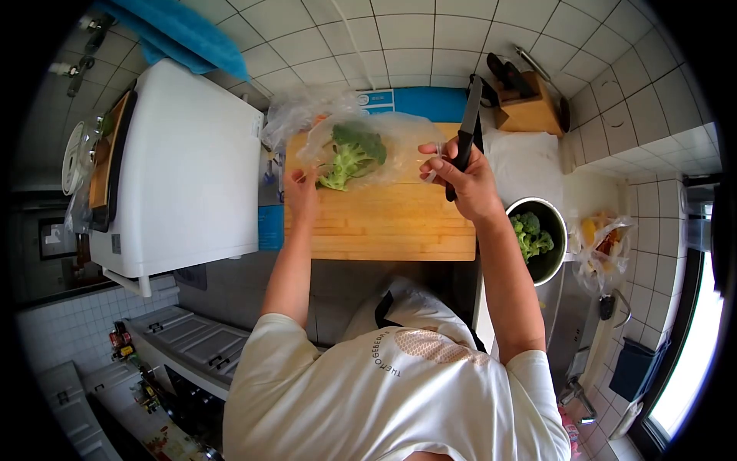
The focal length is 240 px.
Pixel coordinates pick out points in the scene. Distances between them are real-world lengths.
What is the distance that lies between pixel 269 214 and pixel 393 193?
330 millimetres

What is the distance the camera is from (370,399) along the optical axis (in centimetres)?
19.9

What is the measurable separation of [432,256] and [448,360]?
264mm

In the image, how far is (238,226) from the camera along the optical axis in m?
0.460

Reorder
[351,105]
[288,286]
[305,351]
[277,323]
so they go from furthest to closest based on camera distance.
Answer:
[351,105], [288,286], [277,323], [305,351]

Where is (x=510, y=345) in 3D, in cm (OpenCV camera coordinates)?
(21.1, 15.9, 28.0)

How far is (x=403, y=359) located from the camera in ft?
0.831

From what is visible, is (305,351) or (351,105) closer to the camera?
(305,351)

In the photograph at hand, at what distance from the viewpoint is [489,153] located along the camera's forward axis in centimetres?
50.4

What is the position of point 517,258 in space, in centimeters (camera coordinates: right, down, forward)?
(19.5, 2.6, 26.7)

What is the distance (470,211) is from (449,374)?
0.201 meters

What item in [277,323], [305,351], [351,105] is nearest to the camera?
[305,351]

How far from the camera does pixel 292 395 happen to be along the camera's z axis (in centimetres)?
20.1

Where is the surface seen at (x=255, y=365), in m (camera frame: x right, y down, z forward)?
(-0.145, 0.161, 0.245)

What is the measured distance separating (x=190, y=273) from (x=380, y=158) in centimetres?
208.5

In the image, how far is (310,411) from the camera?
0.606 feet

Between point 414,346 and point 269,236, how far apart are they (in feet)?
1.559

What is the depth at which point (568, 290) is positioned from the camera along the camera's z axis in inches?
23.31

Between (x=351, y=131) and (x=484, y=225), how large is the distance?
0.894 feet

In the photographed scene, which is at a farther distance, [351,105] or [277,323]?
[351,105]

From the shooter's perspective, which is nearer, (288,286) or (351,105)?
(288,286)

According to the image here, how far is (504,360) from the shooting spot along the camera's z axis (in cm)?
29.3

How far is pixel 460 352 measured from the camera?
0.893ft
